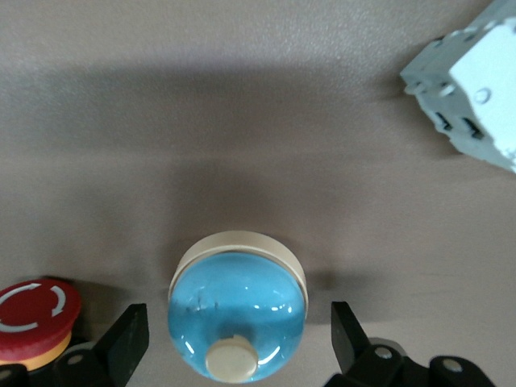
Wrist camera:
the blue bell located at (238, 314) distance from fingertips: 5 cm.
